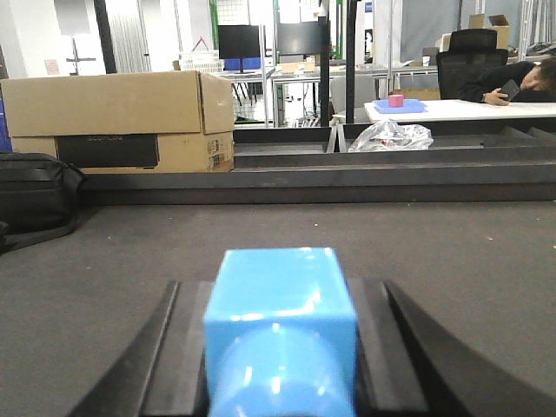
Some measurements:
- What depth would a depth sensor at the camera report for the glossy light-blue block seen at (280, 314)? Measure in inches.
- The glossy light-blue block seen at (280, 314) appears at a camera distance of 3 in.
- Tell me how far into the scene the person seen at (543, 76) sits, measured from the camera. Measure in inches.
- The distance between the camera and the person seen at (543, 76) comes out to 82 in.
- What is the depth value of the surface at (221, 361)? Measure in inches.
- In this image, the depth of the surface at (221, 361) is roughly 3 in.
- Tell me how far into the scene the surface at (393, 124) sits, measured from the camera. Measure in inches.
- The range from the camera to the surface at (393, 124) is 64 in.
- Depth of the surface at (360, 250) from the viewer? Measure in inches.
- The depth of the surface at (360, 250) is 28 in.
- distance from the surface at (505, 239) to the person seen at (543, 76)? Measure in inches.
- Straight-line distance, the surface at (505, 239) to the person seen at (543, 76): 69 in.
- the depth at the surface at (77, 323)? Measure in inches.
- The range from the camera to the surface at (77, 323) is 23 in.
